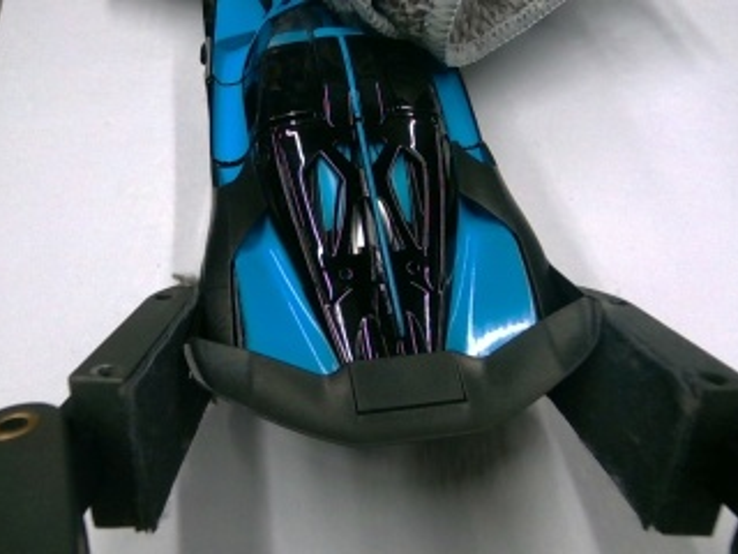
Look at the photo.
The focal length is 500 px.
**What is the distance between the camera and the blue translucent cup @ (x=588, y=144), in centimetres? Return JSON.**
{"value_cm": null}

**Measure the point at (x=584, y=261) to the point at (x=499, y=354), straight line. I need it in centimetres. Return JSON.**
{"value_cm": 7.0}

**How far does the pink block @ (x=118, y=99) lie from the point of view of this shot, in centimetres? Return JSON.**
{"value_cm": null}

